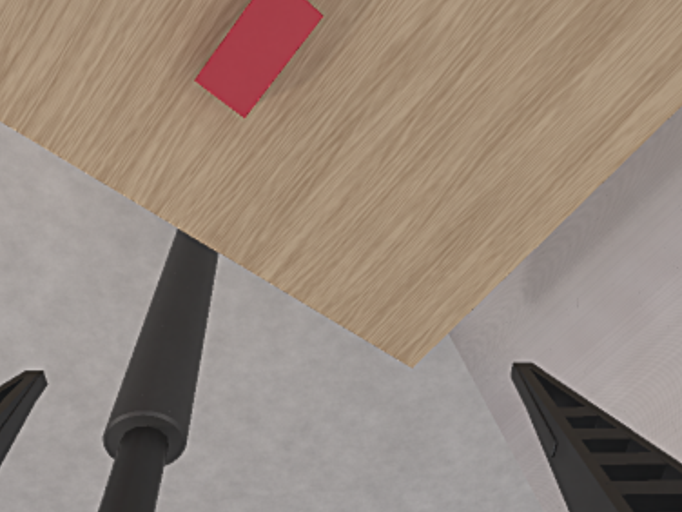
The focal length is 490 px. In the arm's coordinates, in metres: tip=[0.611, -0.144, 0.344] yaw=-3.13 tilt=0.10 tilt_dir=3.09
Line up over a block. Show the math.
Block: at (258, 46)
Spot straight below the gripper: (267, 93)
Error right in the picture ≈ -0.005 m
Error up in the picture ≈ 0.042 m
Picture right, in the arm's axes = (cos(yaw), sin(yaw)) = (cos(-3.13), sin(-3.13)) = (-1.000, -0.012)
Picture up, in the arm's axes = (-sin(yaw), cos(yaw)) = (0.012, -1.000)
Move = error right × picture right + error up × picture up = -0.005 × (-1.000, -0.012) + 0.042 × (0.012, -1.000) = (0.006, -0.042) m
Goal = tip + move = (0.611, -0.144) + (0.006, -0.042) = (0.617, -0.186) m
Length of the move = √(0.006² + (-0.042)²) = 0.042 m
Already lined up (within 0.02 m)? 0.042 ≥ 0.02, so no
